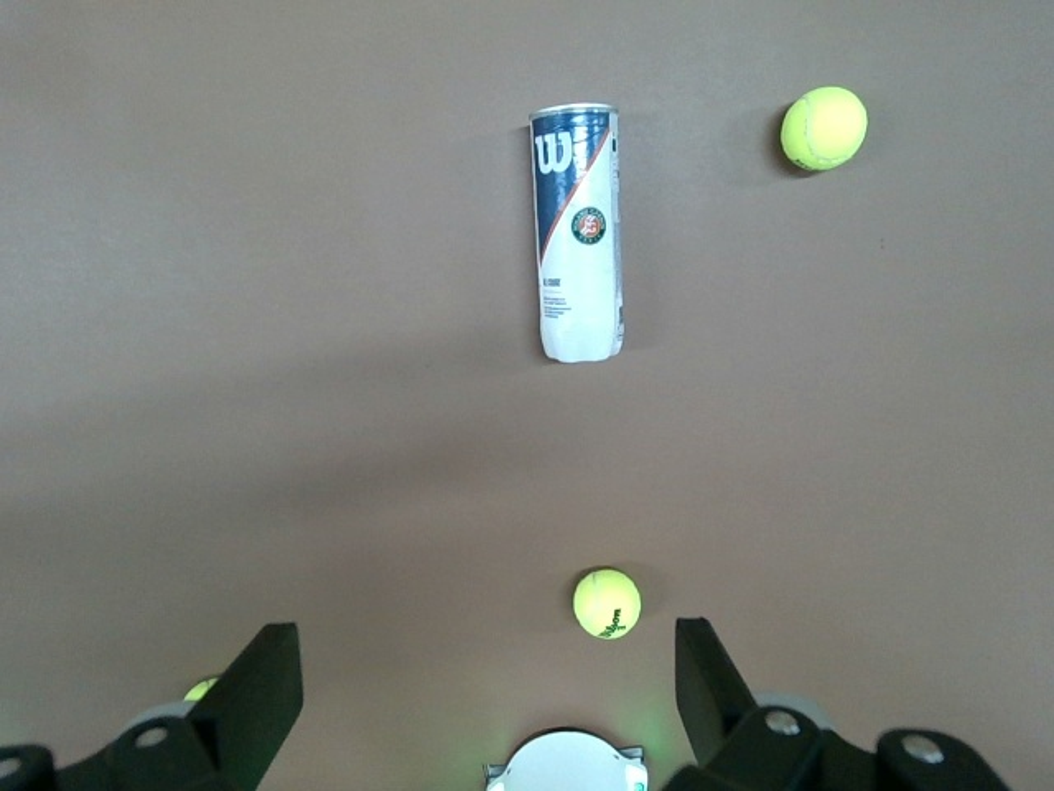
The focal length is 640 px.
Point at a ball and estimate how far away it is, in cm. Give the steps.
Pixel: (825, 124)
Edges: (796, 101), (850, 156)
Apparent size = √((850 − 796)² + (156 − 101)²) = 77 px
True size ≈ 6.6 cm
Distance from the camera = focal length × true size ÷ apparent size = 640 × 6.6 ÷ 77 = 54.9 cm
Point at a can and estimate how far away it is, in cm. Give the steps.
Pixel: (572, 135)
Edges: (574, 104), (580, 361)
Apparent size = √((580 − 574)² + (361 − 104)²) = 257 px
True size ≈ 21.0 cm
Distance from the camera = focal length × true size ÷ apparent size = 640 × 21.0 ÷ 257 = 52.3 cm
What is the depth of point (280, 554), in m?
0.682
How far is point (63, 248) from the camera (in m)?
0.599
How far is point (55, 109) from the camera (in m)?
0.568
